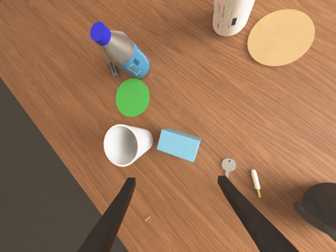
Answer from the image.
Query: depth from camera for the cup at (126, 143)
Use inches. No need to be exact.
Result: About 12 in.
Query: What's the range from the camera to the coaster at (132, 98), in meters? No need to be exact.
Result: About 0.34 m.
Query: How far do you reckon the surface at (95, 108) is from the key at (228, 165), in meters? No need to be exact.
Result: About 0.39 m.
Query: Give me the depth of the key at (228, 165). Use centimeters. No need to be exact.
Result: About 27 cm.
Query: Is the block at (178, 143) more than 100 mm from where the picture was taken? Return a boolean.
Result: True
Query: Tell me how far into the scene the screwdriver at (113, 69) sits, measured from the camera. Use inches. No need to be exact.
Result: About 13 in.
